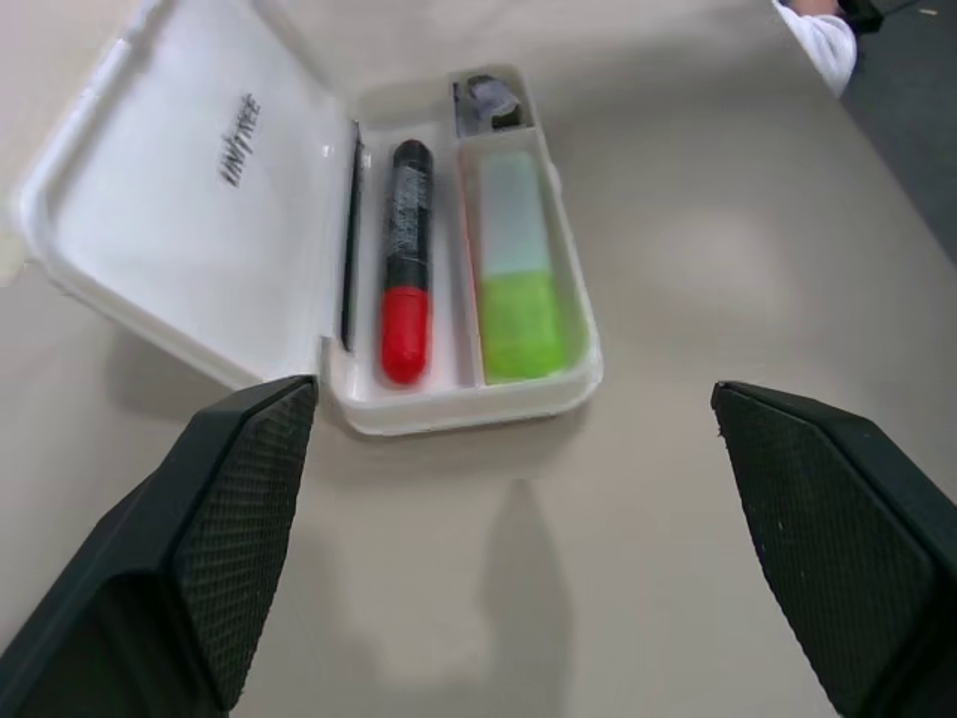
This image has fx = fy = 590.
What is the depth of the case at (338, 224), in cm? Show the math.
Actual size ≈ 14.6 cm
Opposite edges: (47, 149), (583, 287)
Size in the image = √((583 - 47)² + (287 - 149)²) = 553 px
Depth = focal length × actual size / size in the image = 590 × 14.6 / 553 = 15.6 cm
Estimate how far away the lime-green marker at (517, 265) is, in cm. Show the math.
Actual size ≈ 2.5 cm
Opposite edges: (478, 270), (551, 261)
Size in the image = √((551 - 478)² + (270 - 261)²) = 74 px
Depth = focal length × actual size / size in the image = 590 × 2.5 / 74 = 19.9 cm
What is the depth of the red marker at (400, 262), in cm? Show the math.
Actual size ≈ 1.5 cm
Opposite edges: (385, 262), (427, 262)
Size in the image = 427 - 385 = 42 px
Depth = focal length × actual size / size in the image = 590 × 1.5 / 42 = 21.1 cm
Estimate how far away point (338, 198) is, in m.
0.230
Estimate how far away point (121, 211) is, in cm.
13.9
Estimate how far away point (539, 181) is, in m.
0.232
